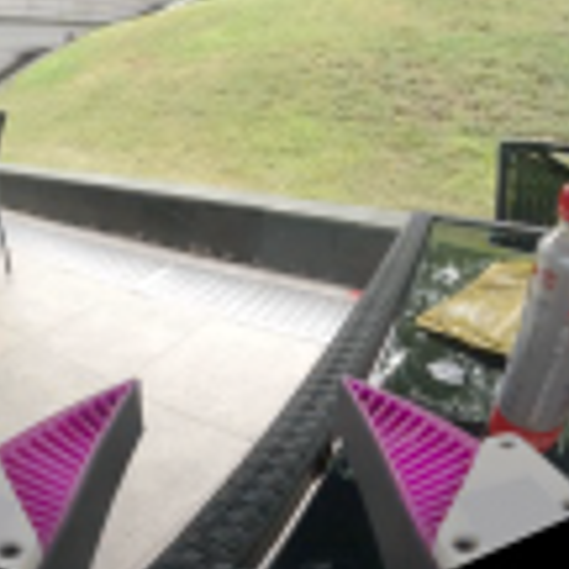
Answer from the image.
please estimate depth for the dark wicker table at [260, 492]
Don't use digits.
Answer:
Twenty-five centimetres.
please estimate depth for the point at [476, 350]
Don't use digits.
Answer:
Forty-one centimetres.
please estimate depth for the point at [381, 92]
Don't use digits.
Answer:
Three hundred thirty-three centimetres.
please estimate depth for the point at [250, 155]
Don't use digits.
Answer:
Three hundred twenty-seven centimetres.
